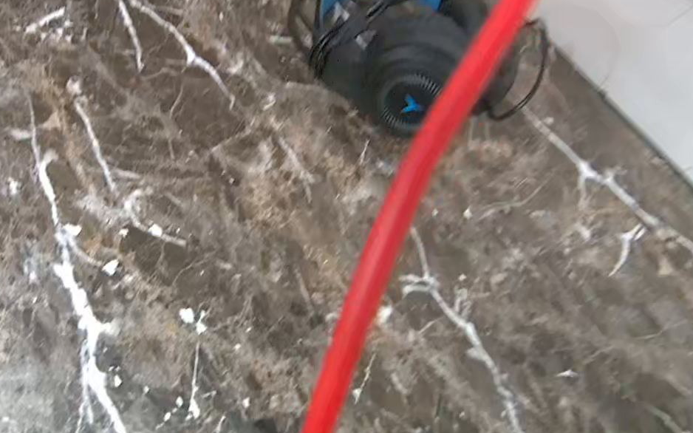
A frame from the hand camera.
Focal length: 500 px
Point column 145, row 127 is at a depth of 39 cm.
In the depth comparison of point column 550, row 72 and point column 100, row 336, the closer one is point column 100, row 336.
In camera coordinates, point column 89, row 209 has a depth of 35 cm.
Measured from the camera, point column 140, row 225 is 36 cm away.
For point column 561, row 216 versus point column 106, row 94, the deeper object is point column 561, row 216.
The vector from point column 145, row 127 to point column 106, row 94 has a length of 4 cm.
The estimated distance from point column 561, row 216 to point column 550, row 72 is 17 cm.
